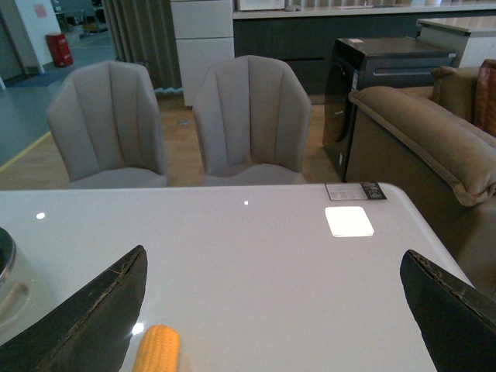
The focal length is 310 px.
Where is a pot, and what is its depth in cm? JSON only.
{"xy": [10, 280], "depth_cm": 37.8}
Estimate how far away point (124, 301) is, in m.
0.083
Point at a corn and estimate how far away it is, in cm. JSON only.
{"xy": [158, 346], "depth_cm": 37.9}
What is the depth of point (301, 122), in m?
1.118
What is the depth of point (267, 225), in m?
0.672
